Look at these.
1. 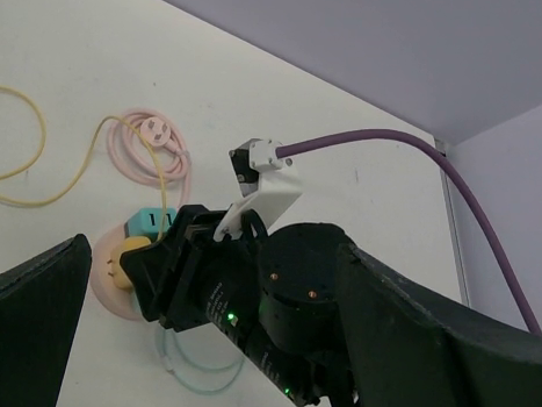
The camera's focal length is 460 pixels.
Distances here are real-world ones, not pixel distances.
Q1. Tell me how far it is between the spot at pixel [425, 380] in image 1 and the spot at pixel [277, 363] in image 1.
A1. About 21.1 cm apart.

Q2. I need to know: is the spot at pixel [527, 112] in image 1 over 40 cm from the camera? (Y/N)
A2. Y

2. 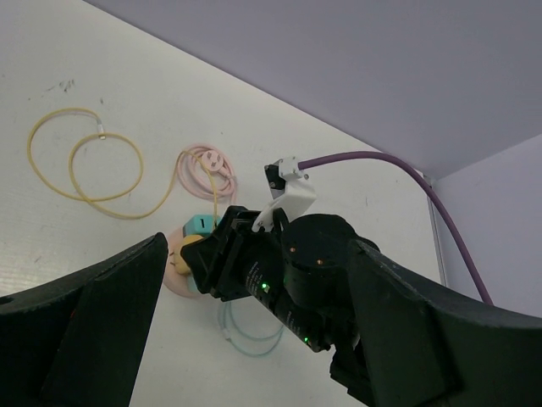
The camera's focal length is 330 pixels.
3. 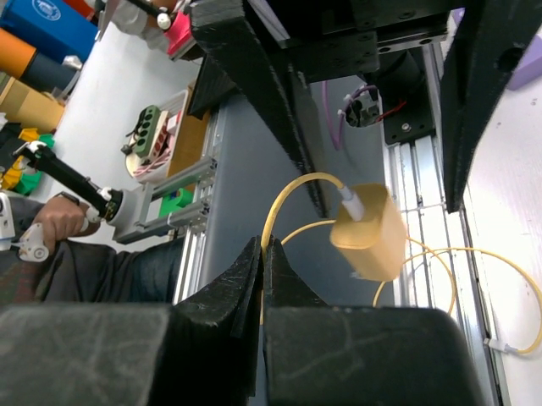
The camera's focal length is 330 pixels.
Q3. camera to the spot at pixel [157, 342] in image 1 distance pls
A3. I'd say 46.9 cm.

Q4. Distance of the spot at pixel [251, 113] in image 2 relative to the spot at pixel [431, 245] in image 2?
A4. Looks like 55.8 cm.

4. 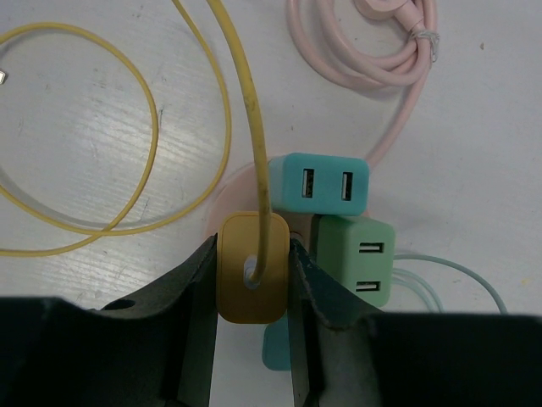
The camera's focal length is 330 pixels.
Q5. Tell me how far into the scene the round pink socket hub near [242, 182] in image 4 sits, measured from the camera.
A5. It's roughly 21.1 cm from the lens.

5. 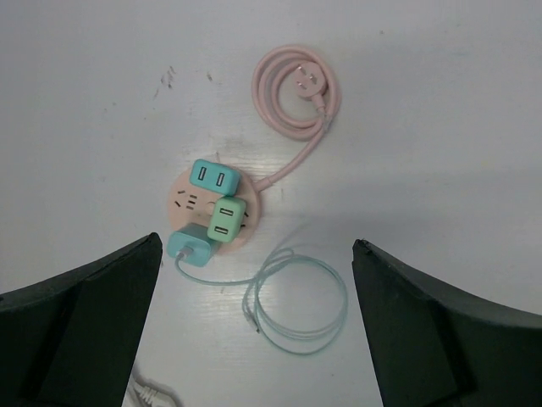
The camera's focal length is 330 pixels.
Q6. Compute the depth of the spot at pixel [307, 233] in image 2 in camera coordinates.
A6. 24.8 cm or so.

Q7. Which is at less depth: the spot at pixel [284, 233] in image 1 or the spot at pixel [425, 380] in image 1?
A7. The nearer one is the spot at pixel [425, 380] in image 1.

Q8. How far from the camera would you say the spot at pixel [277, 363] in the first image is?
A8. Roughly 28.3 cm from the viewpoint.

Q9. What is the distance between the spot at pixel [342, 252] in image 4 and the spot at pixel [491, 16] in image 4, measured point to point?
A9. Roughly 21.7 cm.

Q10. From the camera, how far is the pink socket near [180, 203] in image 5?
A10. Close to 36.3 cm.

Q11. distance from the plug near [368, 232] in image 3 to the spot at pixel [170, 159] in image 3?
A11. Best guess: 110.9 cm.

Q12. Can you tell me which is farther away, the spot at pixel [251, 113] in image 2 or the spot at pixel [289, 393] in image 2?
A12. That's the spot at pixel [251, 113] in image 2.

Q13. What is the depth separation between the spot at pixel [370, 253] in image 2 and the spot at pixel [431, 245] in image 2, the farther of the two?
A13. Close to 71.2 cm.

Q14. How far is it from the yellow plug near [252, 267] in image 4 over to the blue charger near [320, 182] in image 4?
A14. Close to 4.7 cm.

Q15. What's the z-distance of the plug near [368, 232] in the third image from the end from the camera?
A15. Close to 17.4 cm.

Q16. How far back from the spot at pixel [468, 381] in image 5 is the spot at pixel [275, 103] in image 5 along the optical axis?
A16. It's 30.8 cm deeper.

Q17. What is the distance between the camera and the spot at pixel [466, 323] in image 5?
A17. Somewhere near 6.3 cm.

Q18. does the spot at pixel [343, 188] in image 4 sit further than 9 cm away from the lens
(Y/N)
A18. Y

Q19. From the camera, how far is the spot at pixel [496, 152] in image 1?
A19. That's 93.1 cm.

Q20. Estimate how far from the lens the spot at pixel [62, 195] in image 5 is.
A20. Somewhere near 40.1 cm.

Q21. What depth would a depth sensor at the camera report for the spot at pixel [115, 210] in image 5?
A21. Looks like 39.7 cm.

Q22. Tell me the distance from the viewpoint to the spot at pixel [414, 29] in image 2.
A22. The depth is 54.5 cm.

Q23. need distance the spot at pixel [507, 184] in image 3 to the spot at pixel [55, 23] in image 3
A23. My estimate is 271.7 cm.

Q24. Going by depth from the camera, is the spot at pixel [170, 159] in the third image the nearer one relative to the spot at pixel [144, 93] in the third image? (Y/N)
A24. Y

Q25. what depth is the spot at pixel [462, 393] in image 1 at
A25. The depth is 7.1 cm.

